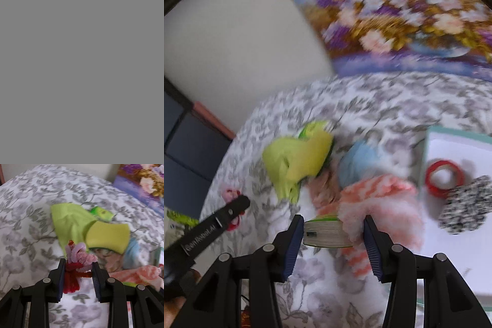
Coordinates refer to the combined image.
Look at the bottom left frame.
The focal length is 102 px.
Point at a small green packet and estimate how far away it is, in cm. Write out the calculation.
Position in the image: (101, 213)
Opposite edges: (91, 209), (112, 218)
Apparent span = sqrt((112 - 91)**2 + (218 - 209)**2) = 23 px
Physical span ~ 6.8 cm
Distance from the camera = focal length * physical span / apparent span = 102 * 6.8 / 23 = 30.2 cm
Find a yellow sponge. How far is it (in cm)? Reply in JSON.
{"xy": [108, 234], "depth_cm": 21.8}
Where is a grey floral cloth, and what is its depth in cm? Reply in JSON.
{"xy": [8, 227], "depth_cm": 26.3}
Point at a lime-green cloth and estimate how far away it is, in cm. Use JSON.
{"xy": [69, 221], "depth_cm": 27.6}
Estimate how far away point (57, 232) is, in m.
0.26
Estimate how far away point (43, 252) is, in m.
0.24
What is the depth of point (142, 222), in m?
0.33
